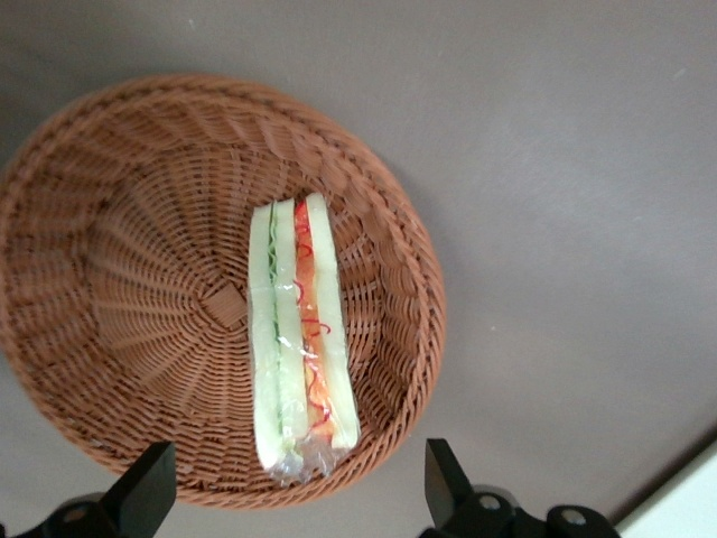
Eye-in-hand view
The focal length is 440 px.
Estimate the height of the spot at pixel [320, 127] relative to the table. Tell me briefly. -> Measured up from the table, the spot at pixel [320, 127] is at 53 mm.
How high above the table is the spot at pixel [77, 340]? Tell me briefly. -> Relative to the table, the height of the spot at pixel [77, 340] is 24 mm.
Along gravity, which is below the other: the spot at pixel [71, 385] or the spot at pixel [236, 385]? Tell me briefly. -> The one that's lower is the spot at pixel [236, 385].
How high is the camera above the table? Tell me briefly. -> The camera is 294 mm above the table.
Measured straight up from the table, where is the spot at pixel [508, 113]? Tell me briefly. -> Measured up from the table, the spot at pixel [508, 113] is at 0 mm.
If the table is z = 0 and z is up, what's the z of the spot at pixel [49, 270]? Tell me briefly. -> Measured up from the table, the spot at pixel [49, 270] is at 30 mm.
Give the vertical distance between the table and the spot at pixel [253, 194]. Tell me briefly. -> Measured up from the table, the spot at pixel [253, 194] is at 18 mm.
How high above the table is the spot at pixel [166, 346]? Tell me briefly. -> Measured up from the table, the spot at pixel [166, 346] is at 17 mm.
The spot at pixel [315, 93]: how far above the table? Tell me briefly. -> Measured up from the table, the spot at pixel [315, 93] is at 0 mm.
